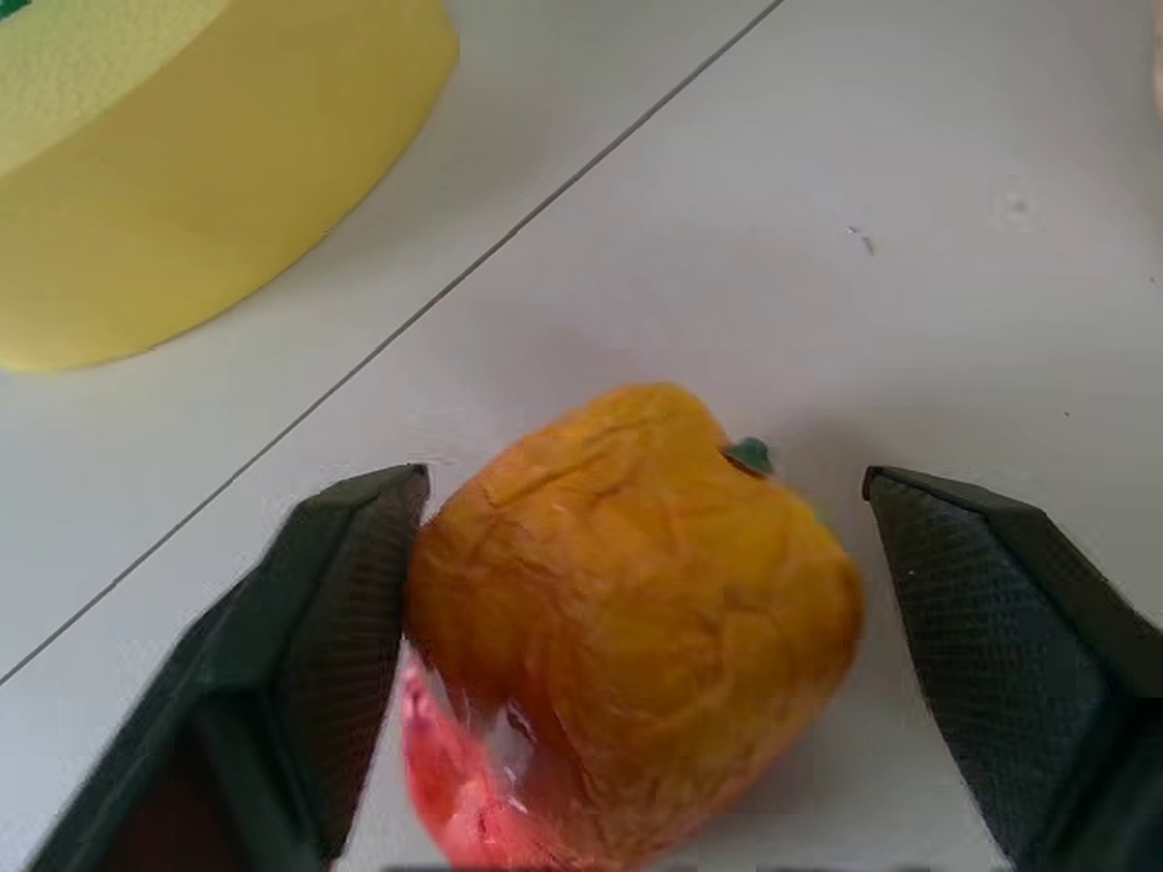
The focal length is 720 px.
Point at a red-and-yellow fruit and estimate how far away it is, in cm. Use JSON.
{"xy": [626, 618], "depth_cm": 6.9}
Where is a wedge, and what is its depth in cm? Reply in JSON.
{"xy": [184, 164], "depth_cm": 14.3}
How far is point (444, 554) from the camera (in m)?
0.081
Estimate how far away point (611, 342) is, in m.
0.128
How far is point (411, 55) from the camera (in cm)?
16.2
